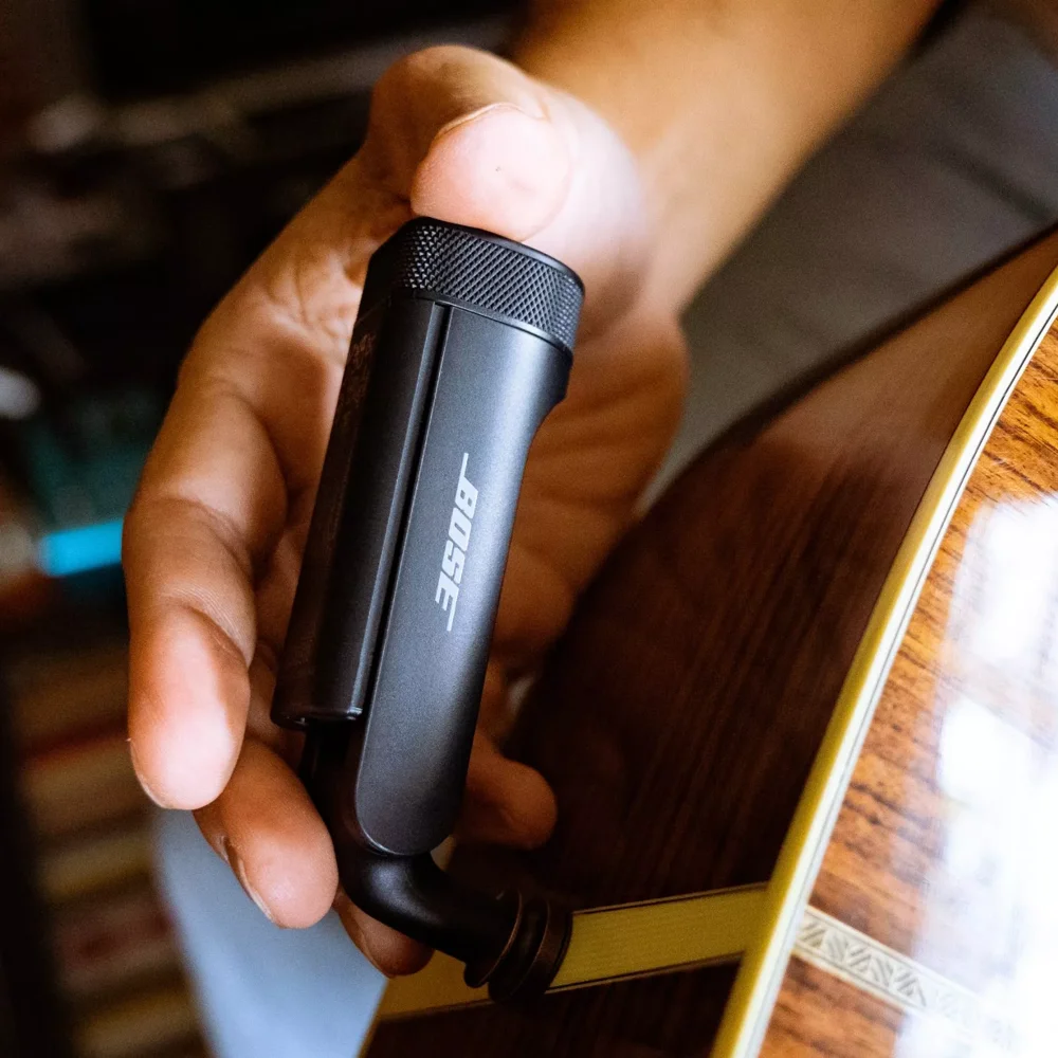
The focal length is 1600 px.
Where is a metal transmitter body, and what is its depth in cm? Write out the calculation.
Pixel: (421, 573)
Edge pixels: (400, 928), (448, 224)
Size in the image = sqrt((448 - 400)^2 + (928 - 224)^2) = 706 px
Actual size: about 9.2 cm
Distance from the camera = focal length * actual size / size in the image = 1600 * 9.2 / 706 = 20.8 cm
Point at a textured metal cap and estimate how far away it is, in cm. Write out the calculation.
Pixel: (477, 276)
Edge pixels: (376, 251), (581, 302)
Size in the image = sqrt((581 - 376)^2 + (302 - 251)^2) = 211 px
Actual size: about 2.8 cm
Distance from the camera = focal length * actual size / size in the image = 1600 * 2.8 / 211 = 21.2 cm
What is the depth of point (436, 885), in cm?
21.5
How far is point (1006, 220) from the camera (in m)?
0.306
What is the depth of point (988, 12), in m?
0.314
